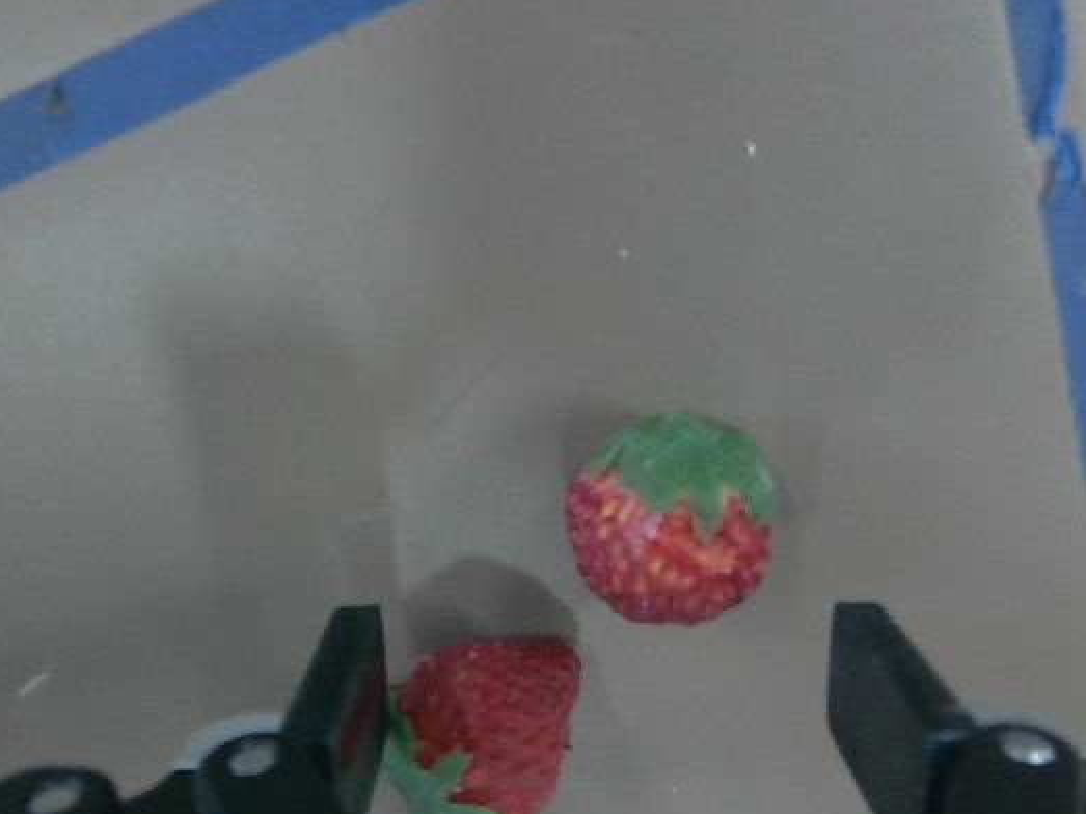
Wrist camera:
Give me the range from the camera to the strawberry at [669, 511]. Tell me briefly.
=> From the viewpoint of this photo, the strawberry at [669, 511] is 138 mm away.
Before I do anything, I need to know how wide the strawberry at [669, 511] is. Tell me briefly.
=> For the strawberry at [669, 511], the width is 30 mm.
